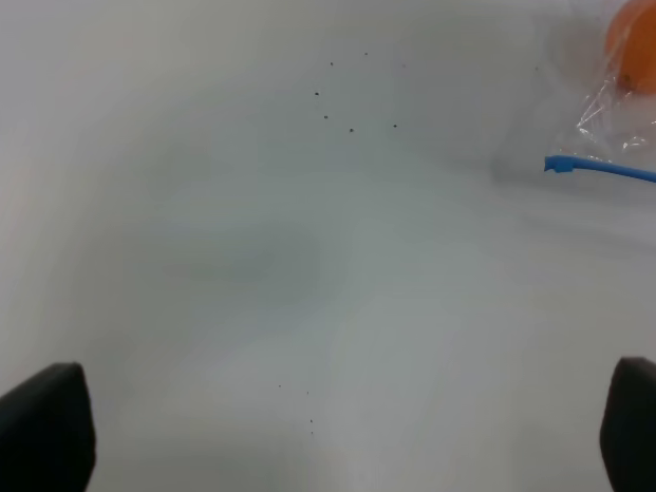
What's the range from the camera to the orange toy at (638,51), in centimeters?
Roughly 41.5 centimeters from the viewpoint.
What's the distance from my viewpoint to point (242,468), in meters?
0.363 meters from the camera.
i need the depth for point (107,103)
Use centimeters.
That's 44.4 centimeters.
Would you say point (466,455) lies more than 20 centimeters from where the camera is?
yes
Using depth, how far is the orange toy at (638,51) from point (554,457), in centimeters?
Close to 25.9 centimeters.
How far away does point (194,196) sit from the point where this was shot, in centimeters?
42.0 centimeters, roughly.
